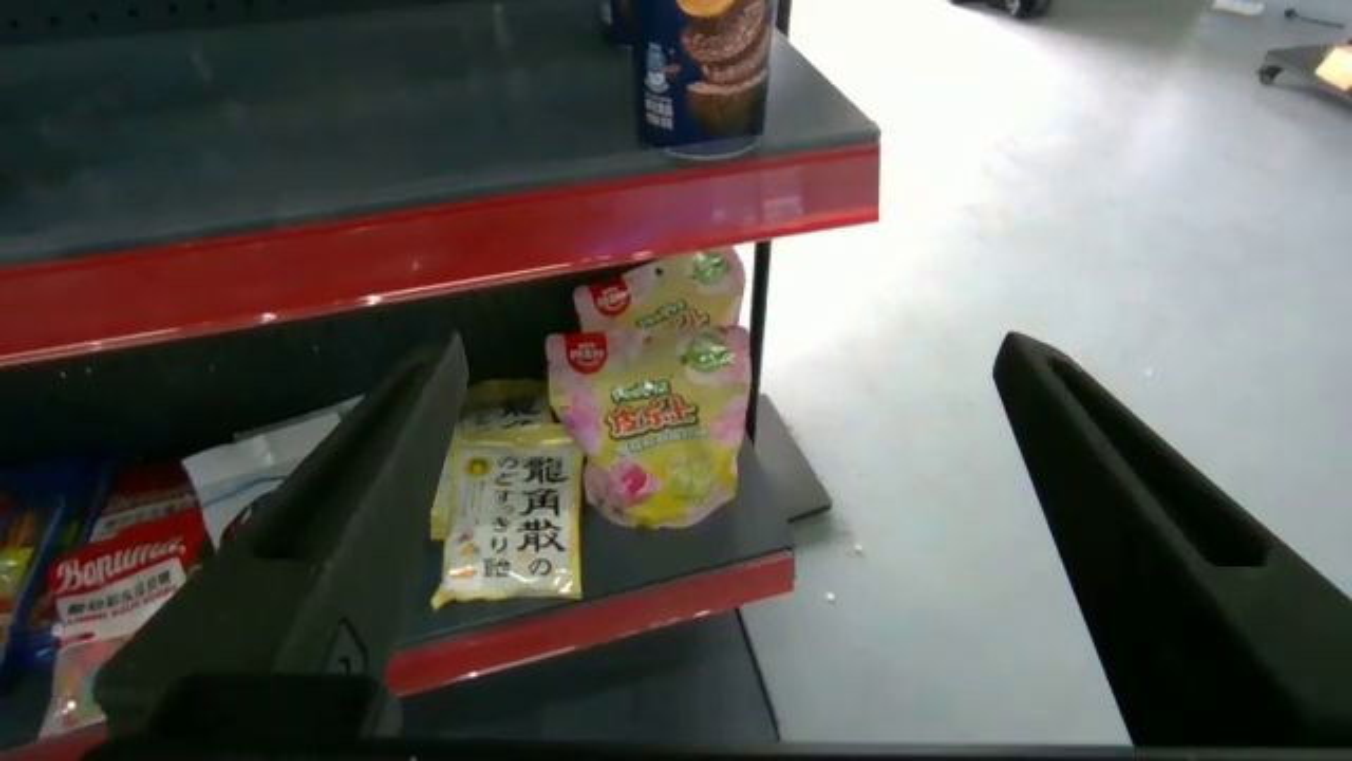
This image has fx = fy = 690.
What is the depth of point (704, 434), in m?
0.614
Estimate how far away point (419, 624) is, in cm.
61.0
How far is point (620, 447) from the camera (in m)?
0.614
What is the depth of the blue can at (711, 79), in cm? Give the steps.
Real span ≈ 6.1 cm
Edge pixels: (636, 79), (767, 79)
Span in pixels = 767 − 636 = 131 px
Depth = focal length × real span / span in pixels = 690 × 6.1 / 131 = 32.1 cm
